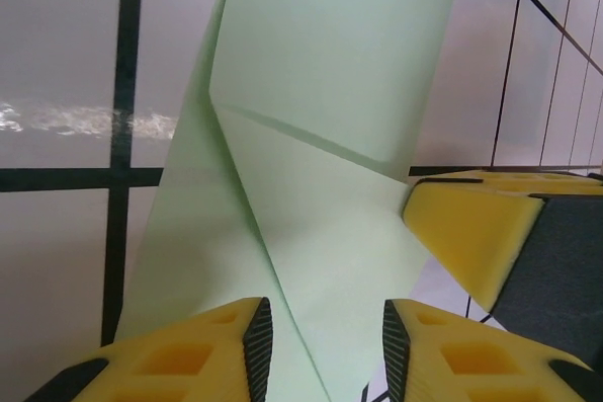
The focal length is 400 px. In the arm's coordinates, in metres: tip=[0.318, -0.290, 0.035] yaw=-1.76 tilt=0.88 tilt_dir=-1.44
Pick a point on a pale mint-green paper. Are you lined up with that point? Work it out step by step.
Pale mint-green paper: at (281, 193)
Going straight down, the gripper lands at: (259, 282)
Offset right in the image ≈ 0.008 m
Offset up in the image ≈ 0.023 m
Image right, in the arm's axes = (cos(yaw), sin(yaw)) = (cos(-1.76), sin(-1.76)) = (-0.188, -0.982)
Image up, in the arm's axes = (-sin(yaw), cos(yaw)) = (0.982, -0.188)
Move = offset right × image right + offset up × image up = 0.008 × (-0.188, -0.982) + 0.023 × (0.982, -0.188) = (0.021, -0.012) m
Goal = tip + move = (0.318, -0.290) + (0.021, -0.012) = (0.339, -0.302) m
Distance to move = √(0.021² + (-0.012)²) = 0.024 m
Lined up (within 0.02 m)? 0.024 ≥ 0.02, so no
